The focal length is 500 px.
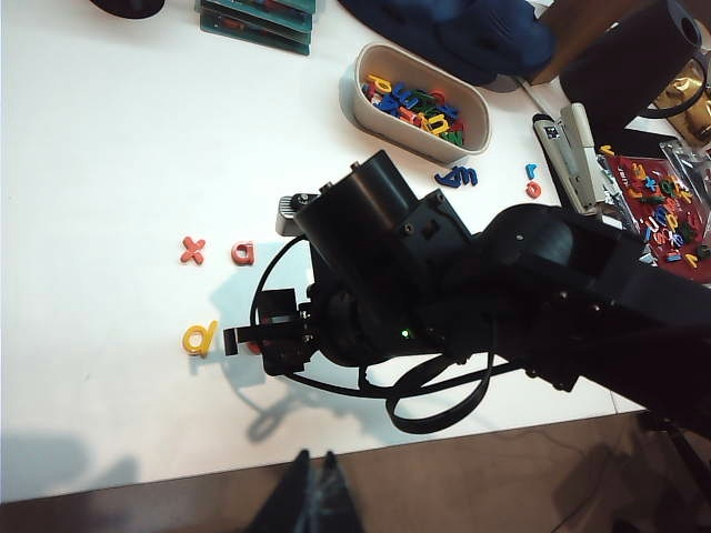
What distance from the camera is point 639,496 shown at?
4.991 ft

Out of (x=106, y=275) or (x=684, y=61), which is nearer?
(x=106, y=275)

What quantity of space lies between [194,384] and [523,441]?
1.225 m

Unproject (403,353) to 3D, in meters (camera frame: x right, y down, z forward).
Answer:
(0.021, 0.046, 0.268)

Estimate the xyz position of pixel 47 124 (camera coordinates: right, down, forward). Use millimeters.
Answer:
(-288, -130, 458)

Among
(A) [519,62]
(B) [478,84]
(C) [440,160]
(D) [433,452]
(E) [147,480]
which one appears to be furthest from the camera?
(D) [433,452]

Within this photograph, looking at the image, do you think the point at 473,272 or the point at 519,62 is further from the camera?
the point at 519,62

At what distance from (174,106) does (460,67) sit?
0.398 m

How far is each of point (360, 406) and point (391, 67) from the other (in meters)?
0.422

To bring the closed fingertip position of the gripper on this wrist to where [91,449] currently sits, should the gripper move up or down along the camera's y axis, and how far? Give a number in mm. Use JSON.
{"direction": "down", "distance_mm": 98}

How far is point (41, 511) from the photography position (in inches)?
36.50

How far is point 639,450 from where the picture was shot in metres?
1.594

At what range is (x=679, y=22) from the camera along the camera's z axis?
0.732 m

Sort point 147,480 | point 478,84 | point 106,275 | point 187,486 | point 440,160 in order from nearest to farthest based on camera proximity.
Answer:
point 147,480 → point 106,275 → point 440,160 → point 478,84 → point 187,486

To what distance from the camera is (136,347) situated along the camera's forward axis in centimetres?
41.9

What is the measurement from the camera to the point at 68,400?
38.5cm

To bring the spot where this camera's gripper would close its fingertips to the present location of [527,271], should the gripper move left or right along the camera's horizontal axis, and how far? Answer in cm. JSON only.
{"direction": "right", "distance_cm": 7.6}

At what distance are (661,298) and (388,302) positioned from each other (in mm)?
117

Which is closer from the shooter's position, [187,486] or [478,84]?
[478,84]

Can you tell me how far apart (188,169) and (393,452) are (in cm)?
97.3

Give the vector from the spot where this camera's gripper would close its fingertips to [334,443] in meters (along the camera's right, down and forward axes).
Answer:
(-0.018, 0.121, 0.362)

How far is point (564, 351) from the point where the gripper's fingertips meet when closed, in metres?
0.136

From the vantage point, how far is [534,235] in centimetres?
22.2

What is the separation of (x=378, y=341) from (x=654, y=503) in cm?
167.6

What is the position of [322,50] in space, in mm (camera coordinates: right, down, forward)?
(-54, -276, 641)

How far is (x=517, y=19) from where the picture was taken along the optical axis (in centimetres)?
67.8

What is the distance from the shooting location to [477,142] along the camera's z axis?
644mm
